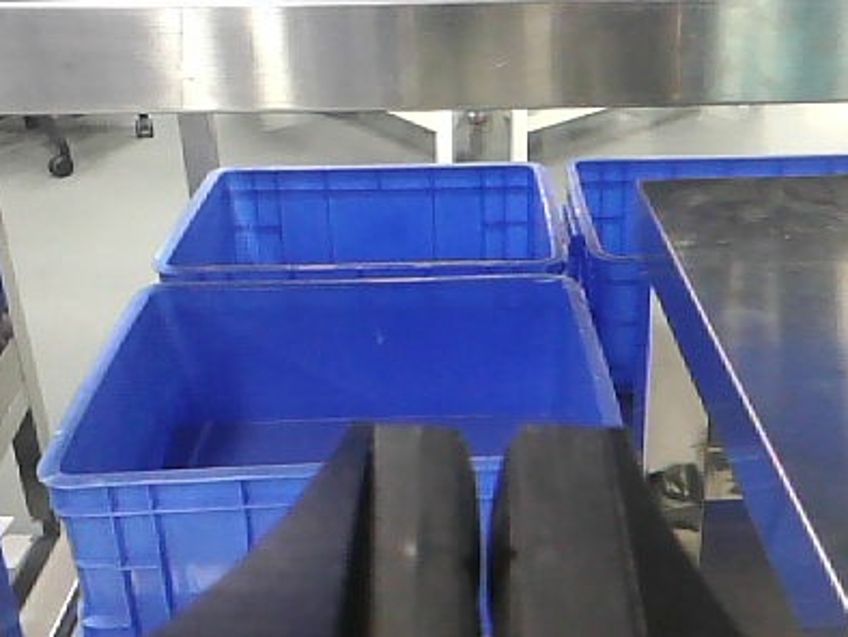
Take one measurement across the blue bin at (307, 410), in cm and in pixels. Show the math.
Real size ~ 46.4 cm
Opposite edges: (52, 498), (588, 315)
Size in the image = sqrt((588 - 52)**2 + (498 - 315)**2) = 566 px
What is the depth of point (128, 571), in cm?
78.3
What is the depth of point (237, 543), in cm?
77.7
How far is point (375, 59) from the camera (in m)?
0.568
